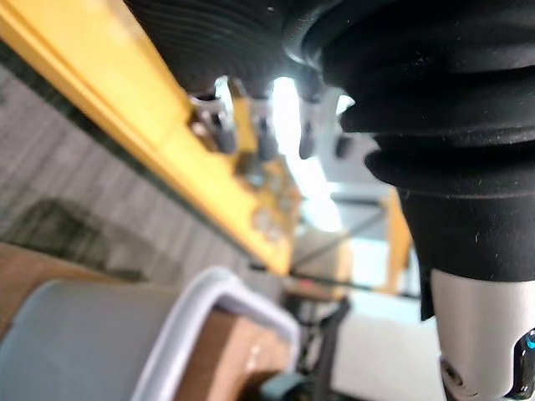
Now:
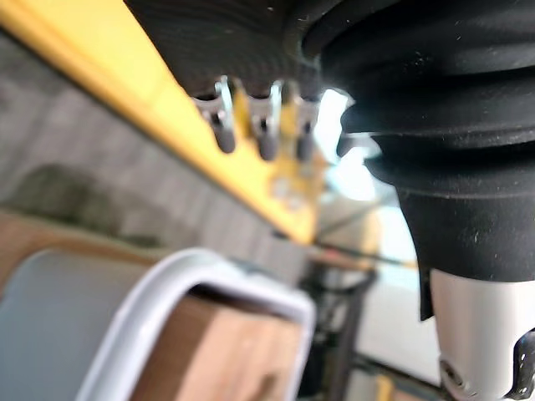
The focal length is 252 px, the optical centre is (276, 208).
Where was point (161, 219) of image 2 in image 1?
[147, 252]
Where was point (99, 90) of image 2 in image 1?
[113, 135]
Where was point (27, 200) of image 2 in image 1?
[23, 233]
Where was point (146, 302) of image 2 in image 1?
[187, 307]
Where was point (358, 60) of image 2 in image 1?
on the gripper
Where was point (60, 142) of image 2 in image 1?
[61, 178]
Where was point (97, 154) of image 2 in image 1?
[93, 189]
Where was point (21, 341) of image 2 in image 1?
[42, 362]
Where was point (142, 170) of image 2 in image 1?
[133, 204]
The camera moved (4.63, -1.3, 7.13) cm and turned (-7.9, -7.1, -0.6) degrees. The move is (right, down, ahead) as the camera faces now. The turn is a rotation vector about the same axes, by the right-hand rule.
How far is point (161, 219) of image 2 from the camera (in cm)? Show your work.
In image 1: (147, 252)
Lens distortion: small
Without the rotation = (147, 252) rotated by (7.9, 7.1, 0.6) degrees = (185, 214)
Shift in x = 185 − 161 = 24 px
Pixels from centre = 185 − 276 = -91 px
Depth = (focal length × move right − pixels from centre × move ahead) ÷ shift = (252 × 4.63 − (-91) × 7.13) ÷ 24 = (1166.76 − (-648.83)) ÷ 24 = 1815.59 ÷ 24 = 75.6 cm
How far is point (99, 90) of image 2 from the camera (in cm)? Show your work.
In image 1: (113, 135)
Lens distortion: small
Without the rotation = (113, 135) rotated by (7.9, 7.1, 0.6) degrees = (148, 101)
Shift in x = 148 − 99 = 49 px
Pixels from centre = 148 − 276 = -128 px
Depth = (focal length × move right − pixels from centre × move ahead) ÷ shift = (252 × 4.63 − (-128) × 7.13) ÷ 49 = (1166.76 − (-912.64)) ÷ 49 = 2079.4 ÷ 49 = 42.4 cm
